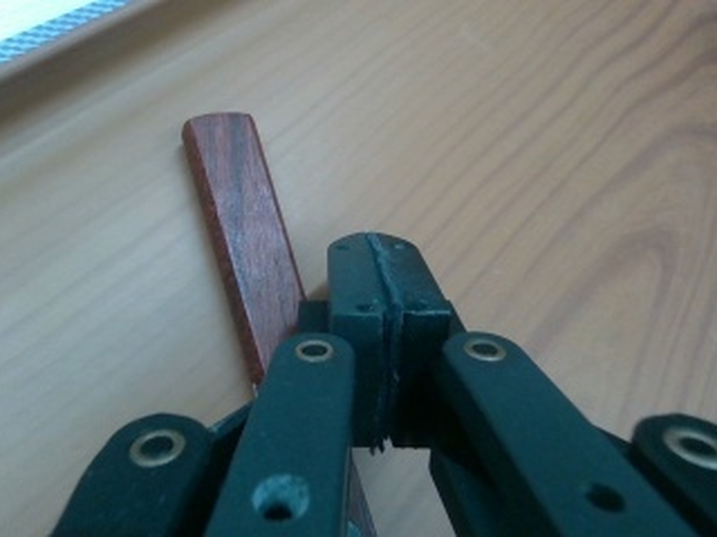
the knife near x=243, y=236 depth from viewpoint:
10 centimetres
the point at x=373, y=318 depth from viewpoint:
8 centimetres
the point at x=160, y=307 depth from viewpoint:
10 centimetres
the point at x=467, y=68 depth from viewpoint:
16 centimetres
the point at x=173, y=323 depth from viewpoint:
10 centimetres
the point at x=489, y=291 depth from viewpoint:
13 centimetres
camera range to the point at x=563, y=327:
14 centimetres
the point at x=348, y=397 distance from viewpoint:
6 centimetres
